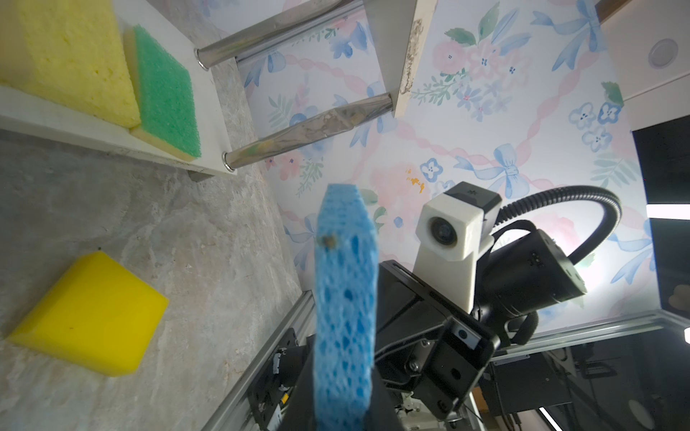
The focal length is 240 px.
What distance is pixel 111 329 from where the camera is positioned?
0.212 m

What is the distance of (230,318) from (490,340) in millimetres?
371

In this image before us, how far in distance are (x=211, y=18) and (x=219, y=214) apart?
52.0 cm

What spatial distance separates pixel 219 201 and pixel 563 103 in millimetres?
872

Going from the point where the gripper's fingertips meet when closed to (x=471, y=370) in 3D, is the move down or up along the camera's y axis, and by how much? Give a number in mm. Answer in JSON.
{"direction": "down", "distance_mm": 46}

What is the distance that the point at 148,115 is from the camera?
23.6 cm

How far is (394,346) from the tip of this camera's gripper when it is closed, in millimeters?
76

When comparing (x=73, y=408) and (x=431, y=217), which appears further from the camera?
(x=73, y=408)

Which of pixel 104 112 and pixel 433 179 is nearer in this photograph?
pixel 104 112

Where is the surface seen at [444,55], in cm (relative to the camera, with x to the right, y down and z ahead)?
(29.7, -43.9, 68.1)

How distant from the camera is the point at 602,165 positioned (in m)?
0.627

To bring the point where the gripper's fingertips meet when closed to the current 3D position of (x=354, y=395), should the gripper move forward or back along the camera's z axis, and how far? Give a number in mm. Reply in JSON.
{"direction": "back", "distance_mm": 32}

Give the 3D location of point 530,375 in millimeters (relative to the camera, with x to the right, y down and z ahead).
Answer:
(620, 463, 778)

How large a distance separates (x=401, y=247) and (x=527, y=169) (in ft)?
1.293

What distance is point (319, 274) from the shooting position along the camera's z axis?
56mm

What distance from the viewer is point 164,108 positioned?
0.259 m

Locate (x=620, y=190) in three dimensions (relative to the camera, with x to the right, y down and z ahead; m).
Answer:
(0.729, -0.075, 0.625)

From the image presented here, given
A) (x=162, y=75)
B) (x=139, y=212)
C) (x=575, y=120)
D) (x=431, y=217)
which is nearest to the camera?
(x=431, y=217)

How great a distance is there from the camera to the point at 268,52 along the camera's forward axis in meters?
0.758

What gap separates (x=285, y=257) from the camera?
66.9 centimetres

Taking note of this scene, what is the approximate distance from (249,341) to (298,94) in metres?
0.657

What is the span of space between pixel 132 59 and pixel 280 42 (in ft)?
2.007

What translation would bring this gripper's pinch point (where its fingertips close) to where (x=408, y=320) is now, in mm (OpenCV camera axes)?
(47, 12, 69)

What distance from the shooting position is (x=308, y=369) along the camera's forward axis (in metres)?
0.079

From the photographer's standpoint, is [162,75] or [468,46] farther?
[468,46]

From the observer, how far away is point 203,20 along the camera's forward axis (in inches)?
22.51

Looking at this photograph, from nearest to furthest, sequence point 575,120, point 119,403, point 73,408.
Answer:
point 73,408, point 119,403, point 575,120
